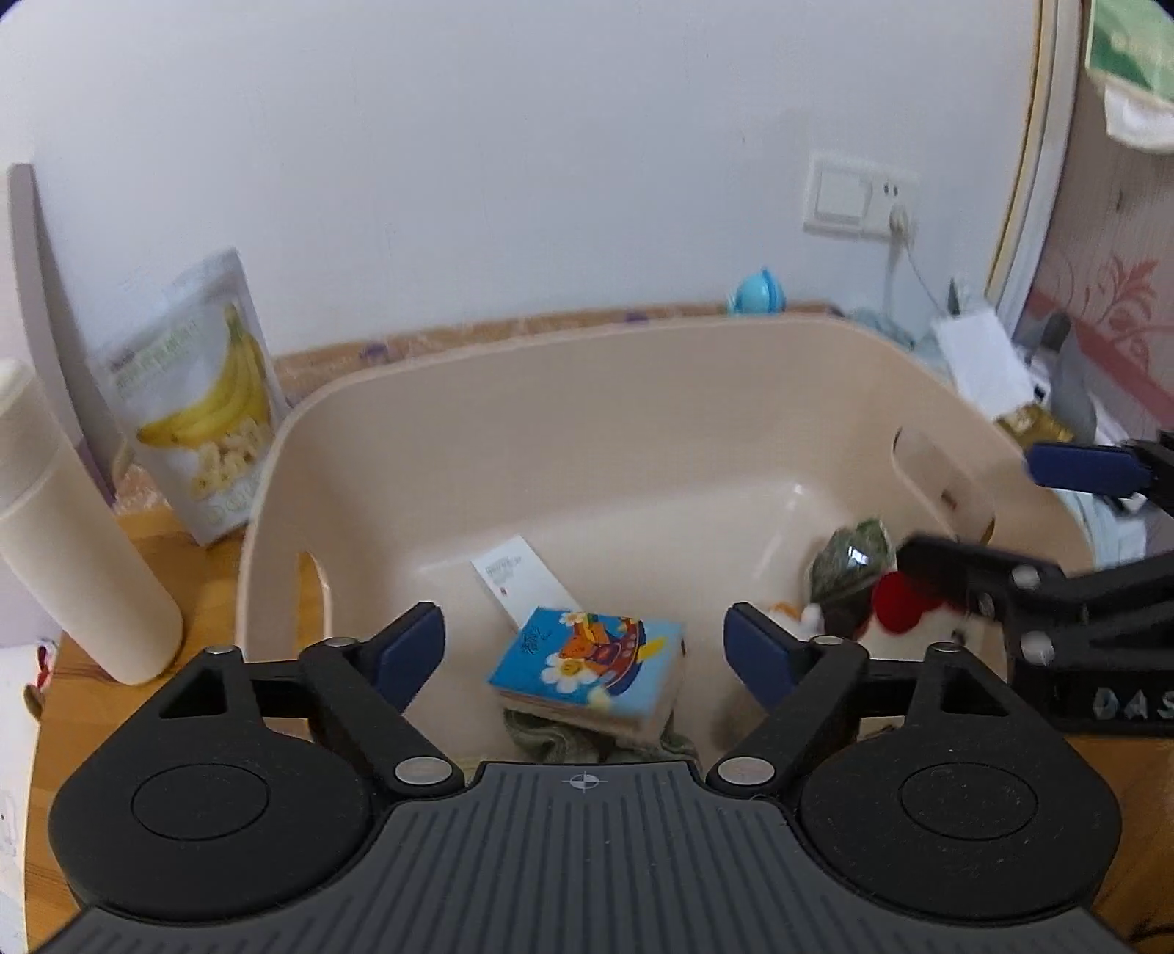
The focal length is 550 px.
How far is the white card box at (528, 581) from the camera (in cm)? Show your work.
Physical size ≈ 2.9 cm
Opposite edges: (499, 602), (547, 568)
Size in the image = √((547 - 499)² + (602 - 568)²) = 59 px
Distance = focal length × physical size / size in the image = 550 × 2.9 / 59 = 27.0 cm
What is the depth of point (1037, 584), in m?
0.092
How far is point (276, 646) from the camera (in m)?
0.134
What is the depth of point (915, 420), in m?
0.241
